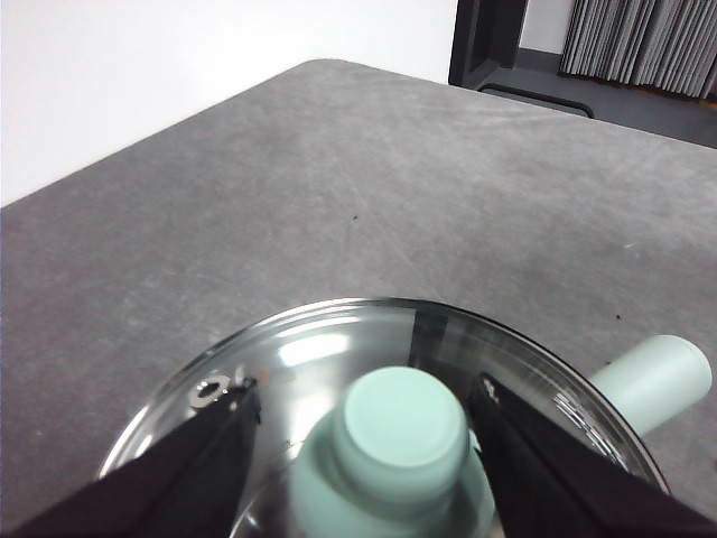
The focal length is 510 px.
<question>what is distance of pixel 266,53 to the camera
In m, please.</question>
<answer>0.712 m</answer>
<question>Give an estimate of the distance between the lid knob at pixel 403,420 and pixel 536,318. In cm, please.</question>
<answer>31.4 cm</answer>
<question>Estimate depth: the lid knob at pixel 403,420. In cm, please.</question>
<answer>11.0 cm</answer>
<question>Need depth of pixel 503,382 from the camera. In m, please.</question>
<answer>0.185 m</answer>
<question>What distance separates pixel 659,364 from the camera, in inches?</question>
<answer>8.3 in</answer>
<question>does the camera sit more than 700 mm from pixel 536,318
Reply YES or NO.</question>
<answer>NO</answer>
